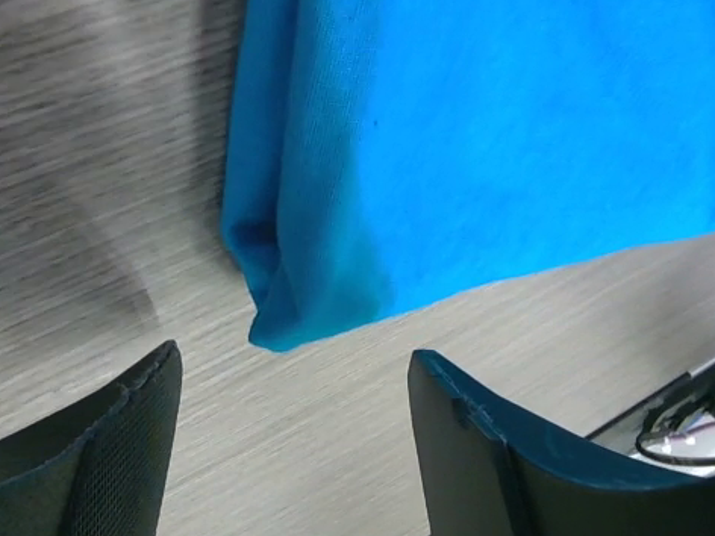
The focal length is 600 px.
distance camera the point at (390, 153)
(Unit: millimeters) Estimated at 134 millimeters.
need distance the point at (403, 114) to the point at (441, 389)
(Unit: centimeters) approx 5.9 centimeters
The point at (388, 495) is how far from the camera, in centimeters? Roughly 32.1 centimeters from the viewpoint.
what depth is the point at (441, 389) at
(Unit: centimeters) The point at (441, 389) sits about 11.5 centimeters away.
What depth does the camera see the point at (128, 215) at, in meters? Depth: 0.128 meters.
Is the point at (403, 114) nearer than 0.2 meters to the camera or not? yes
